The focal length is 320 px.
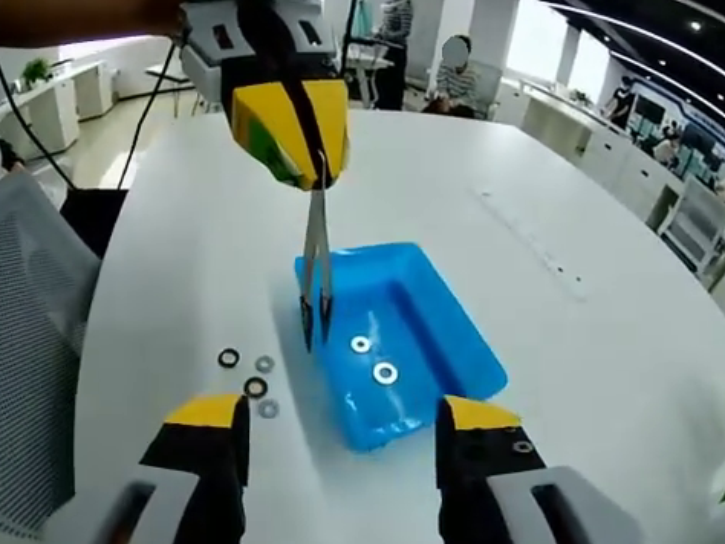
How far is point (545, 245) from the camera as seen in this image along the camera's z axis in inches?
18.14

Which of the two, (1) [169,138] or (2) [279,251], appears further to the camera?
(1) [169,138]

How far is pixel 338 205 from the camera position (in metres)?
0.44

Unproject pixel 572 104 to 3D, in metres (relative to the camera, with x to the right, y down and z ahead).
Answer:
(2.904, -2.208, 3.277)

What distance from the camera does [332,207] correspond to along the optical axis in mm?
439

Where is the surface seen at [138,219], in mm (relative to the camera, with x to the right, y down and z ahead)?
(-302, -68, 358)

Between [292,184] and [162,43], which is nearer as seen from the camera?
[292,184]

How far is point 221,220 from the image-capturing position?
382 mm

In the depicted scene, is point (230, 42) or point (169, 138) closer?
point (230, 42)

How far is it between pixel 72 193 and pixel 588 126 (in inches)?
135.09

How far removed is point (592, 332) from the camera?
0.34 m

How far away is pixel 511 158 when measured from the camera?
2.476 ft

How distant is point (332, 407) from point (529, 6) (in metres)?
5.56

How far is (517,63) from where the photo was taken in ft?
12.32

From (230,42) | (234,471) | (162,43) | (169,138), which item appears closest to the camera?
(234,471)

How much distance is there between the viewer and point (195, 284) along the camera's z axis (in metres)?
0.30

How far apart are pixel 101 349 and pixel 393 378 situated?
26.7cm

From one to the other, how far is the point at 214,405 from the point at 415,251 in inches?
9.86

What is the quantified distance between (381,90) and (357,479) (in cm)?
266.3

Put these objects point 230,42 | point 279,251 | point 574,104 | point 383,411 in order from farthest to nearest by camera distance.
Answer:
point 574,104, point 279,251, point 383,411, point 230,42

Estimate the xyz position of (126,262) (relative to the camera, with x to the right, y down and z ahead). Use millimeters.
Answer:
(-271, -8, 301)

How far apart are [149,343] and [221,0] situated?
272mm

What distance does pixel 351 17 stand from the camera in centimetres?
146.7
